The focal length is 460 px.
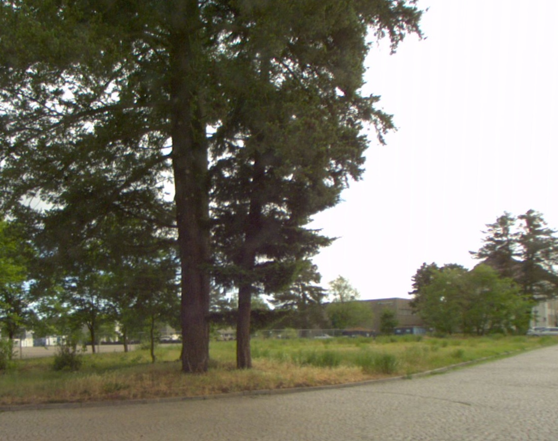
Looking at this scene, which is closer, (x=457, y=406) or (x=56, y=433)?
(x=56, y=433)

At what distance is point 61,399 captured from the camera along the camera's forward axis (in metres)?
10.3

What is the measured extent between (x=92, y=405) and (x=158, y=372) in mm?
4145

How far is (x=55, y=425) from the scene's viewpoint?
7.84m

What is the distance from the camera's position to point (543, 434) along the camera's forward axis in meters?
8.36

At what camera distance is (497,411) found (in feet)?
34.1

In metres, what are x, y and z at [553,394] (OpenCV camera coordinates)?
(6.87, 4.61, 13.53)

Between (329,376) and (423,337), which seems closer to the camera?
(329,376)

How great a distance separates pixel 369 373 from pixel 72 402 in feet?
34.6

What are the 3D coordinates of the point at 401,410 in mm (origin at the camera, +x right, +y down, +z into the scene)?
(2570, 4044, 10233)

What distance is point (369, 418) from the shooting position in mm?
9300

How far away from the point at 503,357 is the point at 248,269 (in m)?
21.6

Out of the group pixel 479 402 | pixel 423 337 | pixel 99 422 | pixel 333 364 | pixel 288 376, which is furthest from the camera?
pixel 423 337

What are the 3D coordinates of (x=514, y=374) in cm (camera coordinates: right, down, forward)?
(854, 589, 1940)

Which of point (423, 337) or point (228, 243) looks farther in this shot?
point (423, 337)

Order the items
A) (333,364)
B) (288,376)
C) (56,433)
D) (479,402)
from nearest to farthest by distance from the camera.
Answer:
1. (56,433)
2. (479,402)
3. (288,376)
4. (333,364)

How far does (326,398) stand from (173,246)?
359 inches

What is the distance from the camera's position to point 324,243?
1455 centimetres

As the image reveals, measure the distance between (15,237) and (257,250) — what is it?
7544mm

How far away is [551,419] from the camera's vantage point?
964 cm

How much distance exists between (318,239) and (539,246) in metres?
80.7

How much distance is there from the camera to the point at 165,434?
23.9 ft

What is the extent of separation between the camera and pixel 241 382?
13033mm
